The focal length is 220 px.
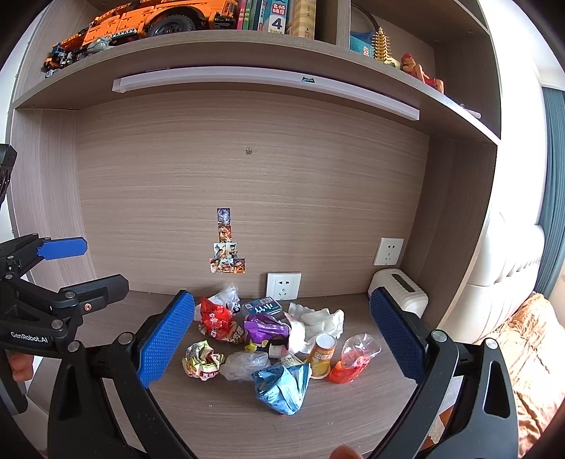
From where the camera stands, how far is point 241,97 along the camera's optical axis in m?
0.339

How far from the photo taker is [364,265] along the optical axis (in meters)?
0.571

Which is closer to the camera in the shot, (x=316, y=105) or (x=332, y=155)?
(x=316, y=105)

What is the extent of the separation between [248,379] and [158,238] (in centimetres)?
35.5

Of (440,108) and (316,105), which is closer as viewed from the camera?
(440,108)

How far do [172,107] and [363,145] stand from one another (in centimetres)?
39.3

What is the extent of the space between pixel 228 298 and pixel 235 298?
0.017 metres

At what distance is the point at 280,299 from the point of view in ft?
1.844

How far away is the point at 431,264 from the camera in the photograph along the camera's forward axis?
1.557ft

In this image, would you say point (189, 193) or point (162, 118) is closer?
point (162, 118)

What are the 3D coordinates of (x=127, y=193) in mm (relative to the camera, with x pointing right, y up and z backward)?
(-334, 79, -377)

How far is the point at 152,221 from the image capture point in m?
0.418

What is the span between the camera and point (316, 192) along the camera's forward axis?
45.2 centimetres

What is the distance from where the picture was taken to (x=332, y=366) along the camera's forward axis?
381mm

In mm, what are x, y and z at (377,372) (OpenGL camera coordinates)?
(209, -311, -366)

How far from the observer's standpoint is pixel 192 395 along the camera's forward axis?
286 millimetres

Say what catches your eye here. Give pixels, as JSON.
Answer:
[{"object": "desk", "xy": [219, 417]}]

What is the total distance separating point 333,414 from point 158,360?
390 millimetres
